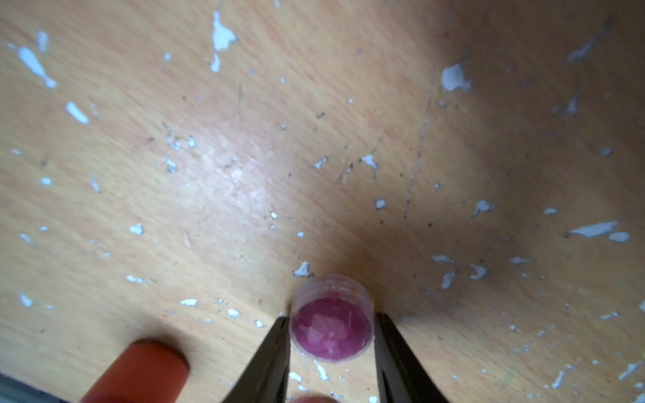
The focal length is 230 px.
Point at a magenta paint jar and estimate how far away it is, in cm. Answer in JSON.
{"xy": [332, 307], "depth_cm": 8.1}
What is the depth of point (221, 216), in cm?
8.3
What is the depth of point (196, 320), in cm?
10.2
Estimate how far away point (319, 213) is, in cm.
8.1
